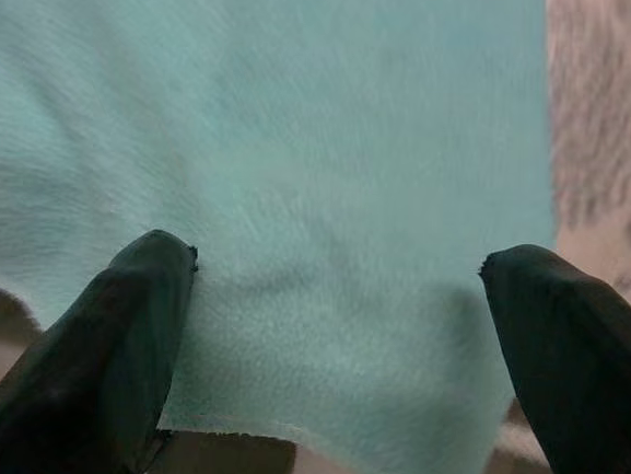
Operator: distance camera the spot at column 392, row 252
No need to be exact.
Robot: Approximately 12 centimetres.
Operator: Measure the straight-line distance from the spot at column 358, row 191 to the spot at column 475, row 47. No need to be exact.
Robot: Approximately 8 centimetres.
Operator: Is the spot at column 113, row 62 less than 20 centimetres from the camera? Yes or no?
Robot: Yes.
